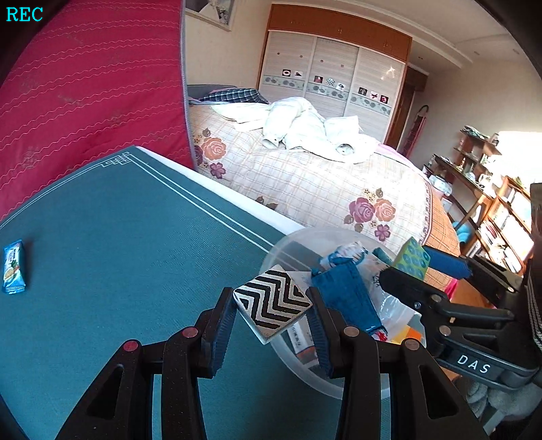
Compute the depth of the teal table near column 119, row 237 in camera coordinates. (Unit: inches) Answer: 8.9 inches
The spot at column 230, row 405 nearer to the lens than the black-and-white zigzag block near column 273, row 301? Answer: Nope
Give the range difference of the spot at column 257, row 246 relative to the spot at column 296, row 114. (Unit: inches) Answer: -27.5 inches
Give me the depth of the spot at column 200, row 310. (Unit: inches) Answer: 7.3 inches
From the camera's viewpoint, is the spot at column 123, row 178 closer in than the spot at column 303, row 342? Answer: Nope
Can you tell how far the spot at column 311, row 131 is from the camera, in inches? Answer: 37.2 inches
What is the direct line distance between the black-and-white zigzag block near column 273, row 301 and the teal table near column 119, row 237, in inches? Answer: 9.5 inches
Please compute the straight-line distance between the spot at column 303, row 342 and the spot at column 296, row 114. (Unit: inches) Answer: 43.3 inches
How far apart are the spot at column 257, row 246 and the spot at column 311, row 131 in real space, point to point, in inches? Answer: 35.3 inches
